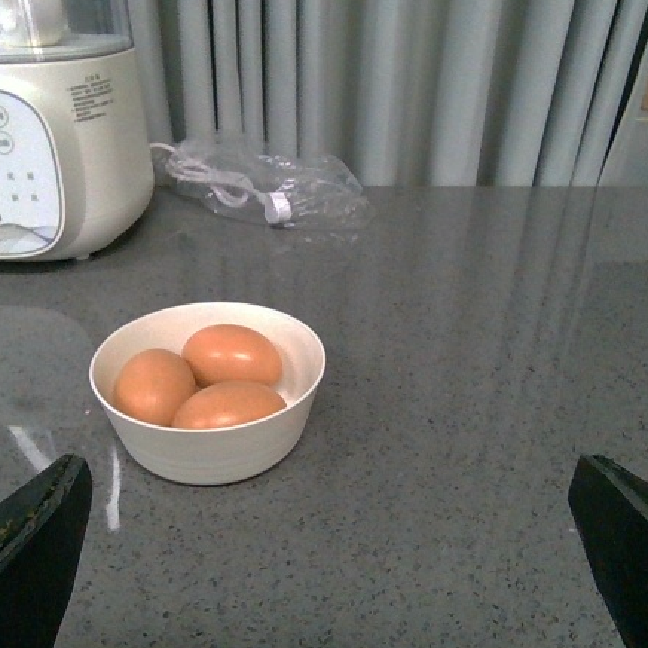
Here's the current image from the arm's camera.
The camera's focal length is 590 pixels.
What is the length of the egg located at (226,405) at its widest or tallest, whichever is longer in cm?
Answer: 4.8
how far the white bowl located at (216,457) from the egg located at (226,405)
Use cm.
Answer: 2.4
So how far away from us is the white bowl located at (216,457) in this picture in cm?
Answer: 26.3
